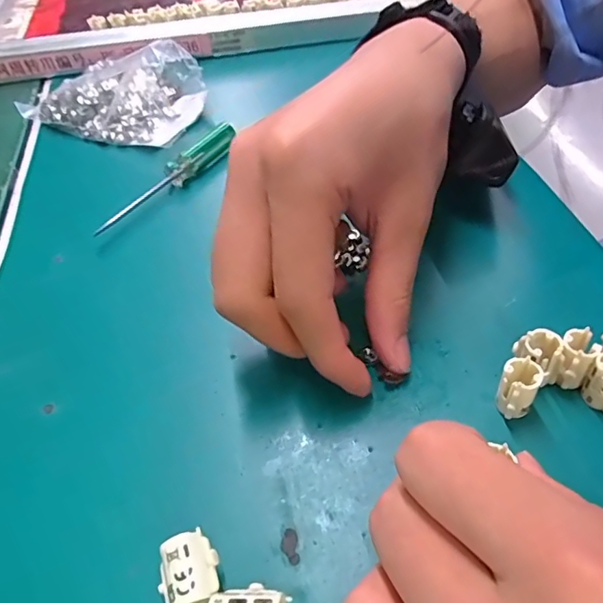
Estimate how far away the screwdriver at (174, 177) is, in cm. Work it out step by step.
Edges: (95, 235), (235, 130)
Physical size across the view ≈ 10.4 cm
Size in pixels = √((235 − 95)² + (235 − 130)²) = 175 px
Focal length ≈ 510 px
Distance = focal length × physical size ÷ size in pixels = 510 × 10.4 ÷ 175 = 30.3 cm
